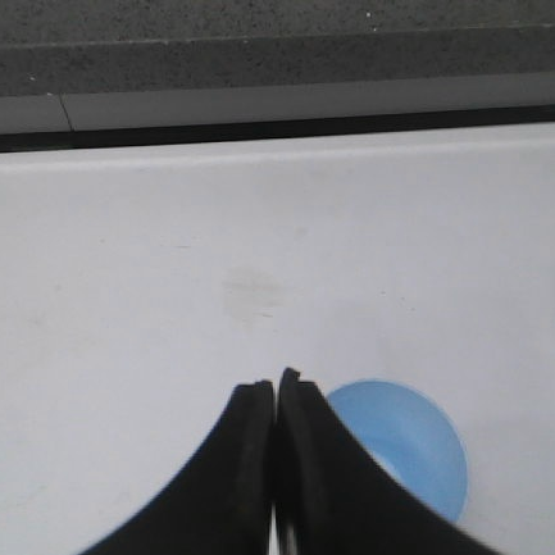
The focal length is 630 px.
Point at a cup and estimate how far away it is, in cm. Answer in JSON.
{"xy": [408, 444], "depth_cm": 30.2}
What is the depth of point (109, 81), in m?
0.402
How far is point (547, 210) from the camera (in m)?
0.436
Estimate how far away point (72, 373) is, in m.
0.374
